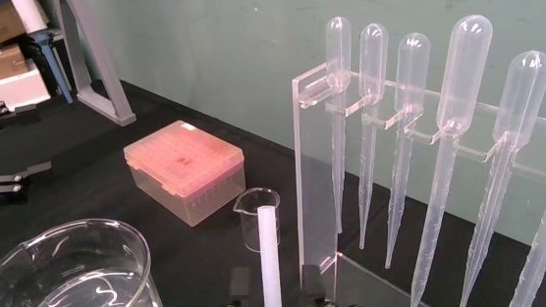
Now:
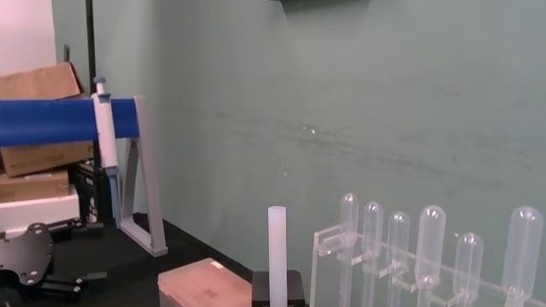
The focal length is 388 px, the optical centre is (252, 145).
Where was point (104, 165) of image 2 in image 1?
[28, 30]
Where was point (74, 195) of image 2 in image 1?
[34, 71]
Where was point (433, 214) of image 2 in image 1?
[473, 28]
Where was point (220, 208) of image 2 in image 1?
[191, 60]
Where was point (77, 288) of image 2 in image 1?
[17, 187]
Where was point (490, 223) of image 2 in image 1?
[495, 34]
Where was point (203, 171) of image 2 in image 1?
[165, 21]
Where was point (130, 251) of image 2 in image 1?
[94, 124]
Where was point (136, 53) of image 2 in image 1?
out of view
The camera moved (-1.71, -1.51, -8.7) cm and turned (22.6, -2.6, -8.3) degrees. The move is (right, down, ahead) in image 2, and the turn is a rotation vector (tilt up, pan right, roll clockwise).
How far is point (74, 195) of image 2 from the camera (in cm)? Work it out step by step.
Same point in image 1: (34, 71)
Lens distortion: small
With the camera's turn undone = (34, 71) rotated by (-22.6, 2.6, 8.3) degrees = (60, 197)
Disparity in x = 60 - 74 = -14 px
Pixels from centre = 60 - 252 = -192 px
Depth = (focal length × move right - pixels from centre × move ahead) / disparity = (388 × (-1.71) - (-192) × (-8.7)) / (-14) = (-663.48 - 1670.4) / (-14) = -2333.88 / (-14) = 166.7 cm
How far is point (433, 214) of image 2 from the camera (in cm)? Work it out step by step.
Same point in image 1: (473, 28)
Lens distortion: small
With the camera's turn undone = (473, 28) rotated by (-22.6, 2.6, 8.3) degrees = (495, 217)
Disparity in x = 495 - 433 = 62 px
Pixels from centre = 495 - 252 = 243 px
Depth = (focal length × move right - pixels from centre × move ahead) / disparity = (388 × (-1.71) - 243 × (-8.7)) / 62 = (-663.48 - (-2114.1)) / 62 = 1450.62 / 62 = 23.4 cm
